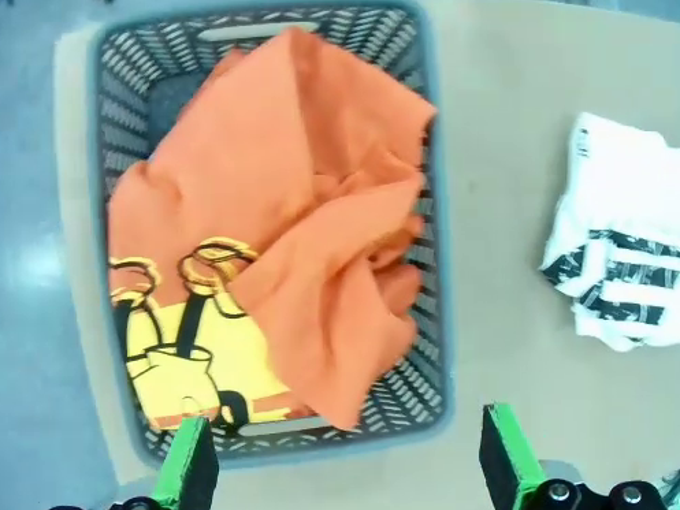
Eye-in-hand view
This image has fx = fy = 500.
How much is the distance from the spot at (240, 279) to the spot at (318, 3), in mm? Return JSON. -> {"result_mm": 184}
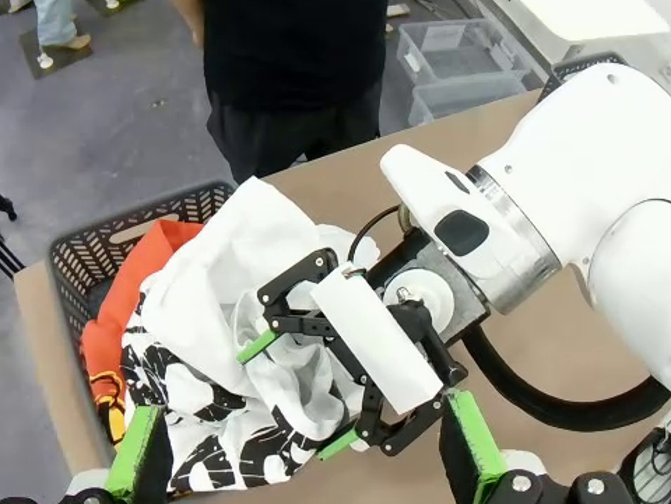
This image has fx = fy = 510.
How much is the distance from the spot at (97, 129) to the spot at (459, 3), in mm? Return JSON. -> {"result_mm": 1932}
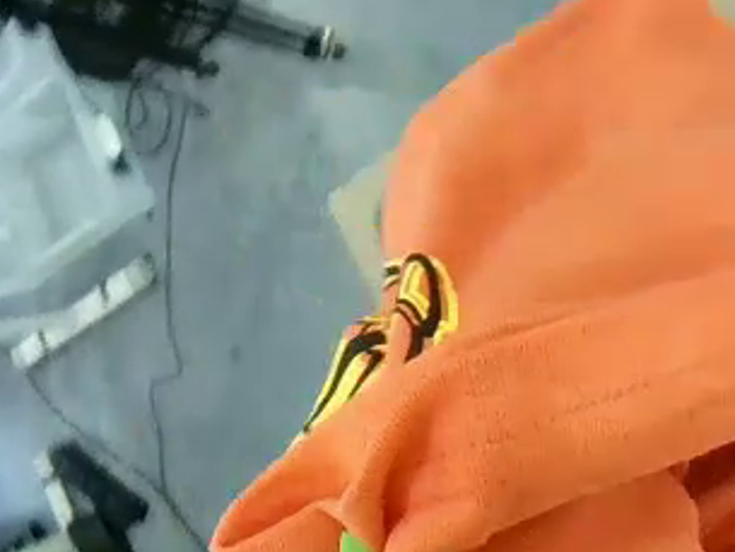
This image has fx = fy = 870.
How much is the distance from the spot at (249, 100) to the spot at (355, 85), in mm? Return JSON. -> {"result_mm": 244}
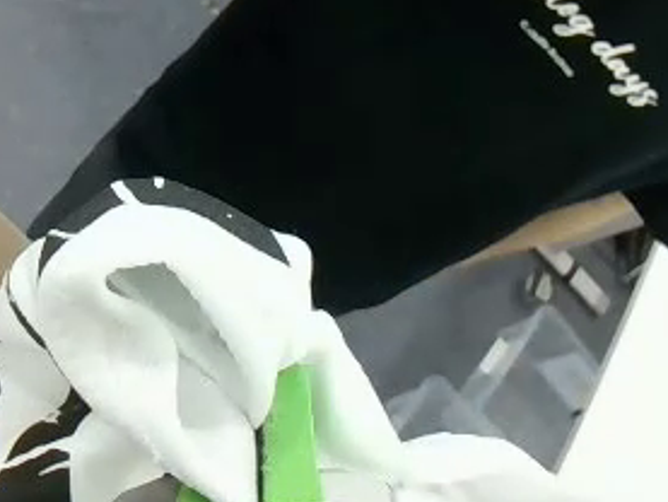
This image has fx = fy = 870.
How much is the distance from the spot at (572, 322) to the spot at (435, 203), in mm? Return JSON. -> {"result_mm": 1702}
